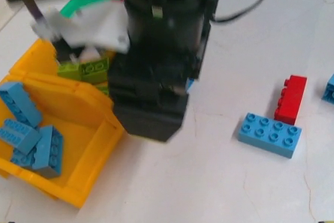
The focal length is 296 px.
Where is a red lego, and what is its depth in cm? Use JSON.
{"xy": [291, 98], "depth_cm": 34.1}
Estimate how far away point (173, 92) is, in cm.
23.5
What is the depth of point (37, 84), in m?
0.38
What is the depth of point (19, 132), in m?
0.37
